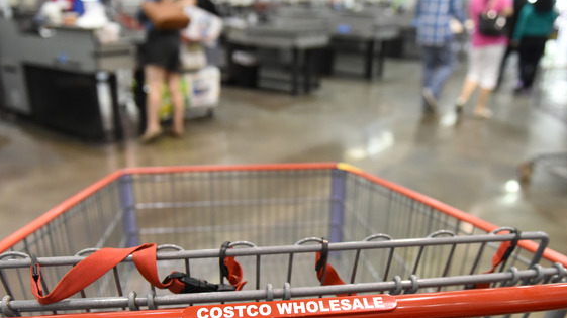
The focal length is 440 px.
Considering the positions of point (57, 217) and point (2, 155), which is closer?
point (57, 217)

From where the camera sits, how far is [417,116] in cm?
630

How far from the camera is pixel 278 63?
7804 millimetres

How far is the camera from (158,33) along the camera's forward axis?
4.95 meters

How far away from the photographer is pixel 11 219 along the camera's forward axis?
3310 millimetres

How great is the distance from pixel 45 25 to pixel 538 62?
24.4ft

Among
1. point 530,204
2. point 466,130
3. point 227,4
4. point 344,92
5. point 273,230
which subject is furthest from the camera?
point 227,4

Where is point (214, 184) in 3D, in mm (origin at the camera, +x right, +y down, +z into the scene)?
(-592, 221, 3864)

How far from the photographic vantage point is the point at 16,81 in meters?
5.73

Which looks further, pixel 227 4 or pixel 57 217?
pixel 227 4

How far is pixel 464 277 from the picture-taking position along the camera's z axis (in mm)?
976

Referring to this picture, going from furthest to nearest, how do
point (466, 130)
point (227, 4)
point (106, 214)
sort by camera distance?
point (227, 4) → point (466, 130) → point (106, 214)

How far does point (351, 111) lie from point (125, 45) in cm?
319

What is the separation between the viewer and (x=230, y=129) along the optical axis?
5.60 m

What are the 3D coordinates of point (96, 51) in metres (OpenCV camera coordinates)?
(-1.87, -1.07, 4.58)

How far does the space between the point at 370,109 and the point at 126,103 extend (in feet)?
12.1

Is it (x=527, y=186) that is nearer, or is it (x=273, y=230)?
(x=273, y=230)

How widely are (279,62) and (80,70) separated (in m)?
3.72

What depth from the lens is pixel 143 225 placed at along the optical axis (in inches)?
124

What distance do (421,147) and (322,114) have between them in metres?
1.76

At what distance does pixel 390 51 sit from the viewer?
11978 millimetres

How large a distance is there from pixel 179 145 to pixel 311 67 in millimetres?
3280

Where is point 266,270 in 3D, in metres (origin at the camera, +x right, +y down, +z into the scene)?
(-0.09, 0.61, 2.40)
